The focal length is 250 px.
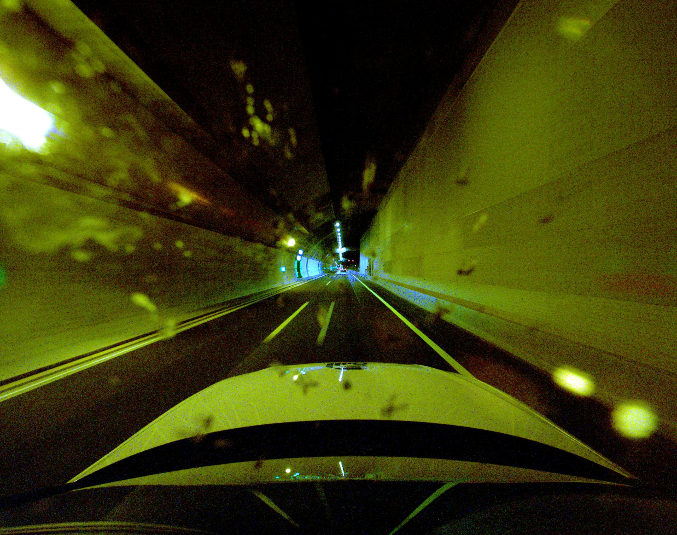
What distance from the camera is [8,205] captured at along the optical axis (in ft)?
13.9

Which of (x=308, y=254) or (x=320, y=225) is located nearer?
(x=320, y=225)

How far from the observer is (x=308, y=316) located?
26.4ft

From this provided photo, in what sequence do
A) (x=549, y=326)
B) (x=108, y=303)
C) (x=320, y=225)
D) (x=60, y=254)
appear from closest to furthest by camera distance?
1. (x=549, y=326)
2. (x=60, y=254)
3. (x=108, y=303)
4. (x=320, y=225)

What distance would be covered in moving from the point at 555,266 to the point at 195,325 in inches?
328

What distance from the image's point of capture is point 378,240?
2799 centimetres

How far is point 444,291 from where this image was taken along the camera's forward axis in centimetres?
946

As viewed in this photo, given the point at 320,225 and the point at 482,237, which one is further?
the point at 320,225

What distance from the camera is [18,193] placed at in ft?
14.2

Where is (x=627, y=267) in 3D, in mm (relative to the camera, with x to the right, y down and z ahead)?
(3721, 19, 3317)

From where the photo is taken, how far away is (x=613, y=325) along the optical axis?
348 cm

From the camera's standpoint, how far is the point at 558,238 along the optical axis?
4.42 meters

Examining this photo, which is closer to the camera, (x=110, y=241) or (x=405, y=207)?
(x=110, y=241)

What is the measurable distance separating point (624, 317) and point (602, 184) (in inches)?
73.5

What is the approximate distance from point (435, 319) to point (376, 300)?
475 centimetres

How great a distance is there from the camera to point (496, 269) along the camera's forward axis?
244 inches

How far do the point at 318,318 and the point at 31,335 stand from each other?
5683 mm

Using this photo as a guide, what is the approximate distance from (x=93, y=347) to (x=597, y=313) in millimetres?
8539

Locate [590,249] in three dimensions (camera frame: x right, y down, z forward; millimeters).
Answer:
(3728, -253, 3812)

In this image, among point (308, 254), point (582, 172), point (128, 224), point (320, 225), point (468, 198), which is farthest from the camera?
point (308, 254)

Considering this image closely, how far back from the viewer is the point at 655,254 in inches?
119

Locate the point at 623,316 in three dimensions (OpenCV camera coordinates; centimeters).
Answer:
(372, 66, 336)

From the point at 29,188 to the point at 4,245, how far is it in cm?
104
